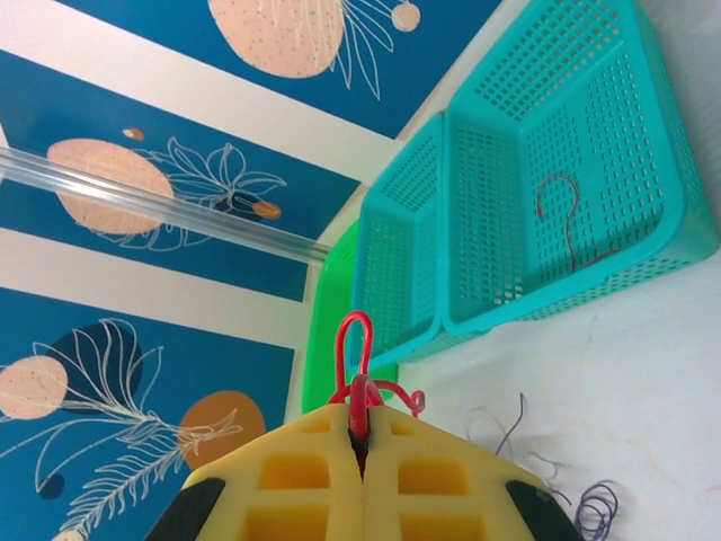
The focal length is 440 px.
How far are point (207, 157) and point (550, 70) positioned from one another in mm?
571

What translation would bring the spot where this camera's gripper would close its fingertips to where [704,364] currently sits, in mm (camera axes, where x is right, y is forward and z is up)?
(257, 234, -37)

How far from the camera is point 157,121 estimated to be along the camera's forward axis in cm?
72.4

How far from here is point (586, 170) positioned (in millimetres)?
479

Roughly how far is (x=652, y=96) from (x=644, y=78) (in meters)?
0.018

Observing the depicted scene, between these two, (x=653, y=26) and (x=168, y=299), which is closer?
(x=653, y=26)

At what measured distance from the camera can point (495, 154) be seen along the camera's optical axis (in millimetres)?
587

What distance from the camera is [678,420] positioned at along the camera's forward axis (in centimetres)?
33.4

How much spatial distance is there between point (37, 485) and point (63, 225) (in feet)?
1.474

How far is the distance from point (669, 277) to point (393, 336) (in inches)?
16.73

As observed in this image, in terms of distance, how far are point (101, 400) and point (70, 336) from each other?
0.127 metres

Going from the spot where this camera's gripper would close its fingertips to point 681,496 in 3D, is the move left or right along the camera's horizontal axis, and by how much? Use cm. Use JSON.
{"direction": "right", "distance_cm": 23.3}

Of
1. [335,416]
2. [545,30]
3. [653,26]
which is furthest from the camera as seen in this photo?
[545,30]

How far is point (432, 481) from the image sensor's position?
0.238ft

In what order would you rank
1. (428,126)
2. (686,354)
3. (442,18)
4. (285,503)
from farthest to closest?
(428,126) → (442,18) → (686,354) → (285,503)

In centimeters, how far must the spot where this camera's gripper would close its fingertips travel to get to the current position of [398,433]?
1.6

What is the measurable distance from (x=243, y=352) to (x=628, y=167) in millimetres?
726

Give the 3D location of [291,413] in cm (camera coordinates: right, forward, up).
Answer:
(-13.4, 88.1, -28.4)

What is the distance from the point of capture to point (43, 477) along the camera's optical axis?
675mm

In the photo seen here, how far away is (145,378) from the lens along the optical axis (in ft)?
2.603

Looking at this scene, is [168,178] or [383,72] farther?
[168,178]

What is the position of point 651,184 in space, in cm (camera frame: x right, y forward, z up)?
(26.8, 40.0, 7.9)

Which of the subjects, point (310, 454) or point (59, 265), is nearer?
point (310, 454)

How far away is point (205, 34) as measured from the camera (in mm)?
576

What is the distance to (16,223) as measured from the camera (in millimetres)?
801

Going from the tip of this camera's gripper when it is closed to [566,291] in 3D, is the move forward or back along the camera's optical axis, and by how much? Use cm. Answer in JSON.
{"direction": "forward", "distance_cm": 24.3}

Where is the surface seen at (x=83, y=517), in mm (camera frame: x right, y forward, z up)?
(-424, 677, -382)
